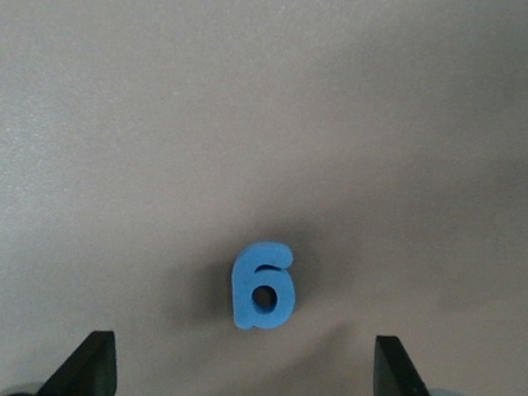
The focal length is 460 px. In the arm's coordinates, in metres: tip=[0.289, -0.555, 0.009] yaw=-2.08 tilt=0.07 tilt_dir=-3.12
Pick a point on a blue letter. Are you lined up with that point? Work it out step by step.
Blue letter: pixel (261, 280)
Going straight down, the gripper lands at: (246, 332)
Error right in the image ≈ 0.006 m
Error up in the image ≈ 0.025 m
Image right, in the arm's axes = (cos(yaw), sin(yaw)) = (cos(-2.08), sin(-2.08)) = (-0.487, -0.873)
Image up, in the arm's axes = (-sin(yaw), cos(yaw)) = (0.873, -0.487)
Move = error right * image right + error up * image up = 0.006 * (-0.487, -0.873) + 0.025 * (0.873, -0.487) = (0.019, -0.017) m
New position = tip + move = (0.289, -0.555) + (0.019, -0.017) = (0.308, -0.572) m
Length of the move = sqrt(0.019^2 + (-0.017)^2) = 0.025 m
Lined up (within 0.02 m)? 0.025 >= 0.02, so no
